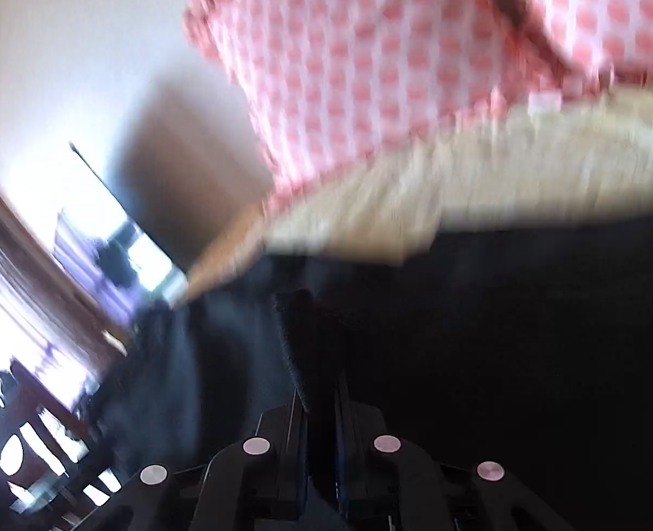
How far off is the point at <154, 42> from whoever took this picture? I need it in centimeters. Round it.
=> 58 centimeters.
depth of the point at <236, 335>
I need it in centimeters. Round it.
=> Roughly 26 centimeters from the viewpoint.
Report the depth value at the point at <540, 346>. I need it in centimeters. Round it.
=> Close to 11 centimeters.
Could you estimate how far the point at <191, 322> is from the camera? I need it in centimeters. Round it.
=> Around 32 centimeters.
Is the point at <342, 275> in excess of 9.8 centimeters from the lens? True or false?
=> true
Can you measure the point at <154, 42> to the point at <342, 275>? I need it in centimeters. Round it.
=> My estimate is 77 centimeters.
